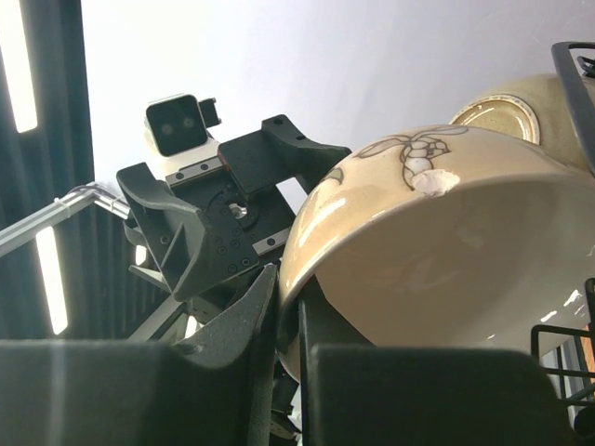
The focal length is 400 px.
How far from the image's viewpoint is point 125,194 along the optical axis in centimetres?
27.4

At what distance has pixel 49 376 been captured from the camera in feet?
0.11

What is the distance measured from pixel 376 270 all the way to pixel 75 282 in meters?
3.00

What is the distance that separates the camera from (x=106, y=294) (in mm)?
3141

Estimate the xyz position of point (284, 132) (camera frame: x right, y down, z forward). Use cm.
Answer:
(-0.9, -7.0, 31.0)

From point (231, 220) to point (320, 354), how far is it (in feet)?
0.85

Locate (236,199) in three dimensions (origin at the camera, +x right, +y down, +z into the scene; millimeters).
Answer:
(-47, -18, 311)

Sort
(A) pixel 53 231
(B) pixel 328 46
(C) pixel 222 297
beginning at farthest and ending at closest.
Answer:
(A) pixel 53 231 > (B) pixel 328 46 > (C) pixel 222 297

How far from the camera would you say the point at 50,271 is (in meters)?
2.42

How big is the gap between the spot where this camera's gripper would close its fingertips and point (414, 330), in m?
0.07

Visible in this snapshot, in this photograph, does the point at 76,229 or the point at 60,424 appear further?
the point at 76,229

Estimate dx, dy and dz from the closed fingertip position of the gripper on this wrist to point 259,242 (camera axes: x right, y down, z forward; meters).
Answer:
(-0.025, -0.004, 0.141)

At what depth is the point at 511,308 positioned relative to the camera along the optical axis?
0.558ft

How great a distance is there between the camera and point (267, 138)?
323 millimetres

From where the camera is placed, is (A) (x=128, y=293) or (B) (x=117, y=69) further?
(A) (x=128, y=293)

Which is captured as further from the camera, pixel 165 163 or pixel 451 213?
pixel 165 163

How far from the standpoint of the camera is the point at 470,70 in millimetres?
520

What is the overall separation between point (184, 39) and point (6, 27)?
4.638 feet

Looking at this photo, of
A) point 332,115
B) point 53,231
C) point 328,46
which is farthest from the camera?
point 53,231

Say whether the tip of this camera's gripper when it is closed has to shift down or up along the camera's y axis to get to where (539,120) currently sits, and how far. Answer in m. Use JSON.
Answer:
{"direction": "up", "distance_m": 0.063}

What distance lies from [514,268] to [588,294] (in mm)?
29

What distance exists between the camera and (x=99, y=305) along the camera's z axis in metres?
3.11

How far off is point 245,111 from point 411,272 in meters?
0.56

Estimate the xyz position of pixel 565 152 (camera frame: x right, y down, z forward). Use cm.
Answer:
(10.9, -2.9, 15.8)

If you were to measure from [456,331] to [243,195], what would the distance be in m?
0.19

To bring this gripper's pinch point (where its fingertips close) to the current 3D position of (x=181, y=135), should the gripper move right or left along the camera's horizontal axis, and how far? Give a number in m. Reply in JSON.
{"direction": "left", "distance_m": 0.091}

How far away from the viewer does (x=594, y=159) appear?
93mm
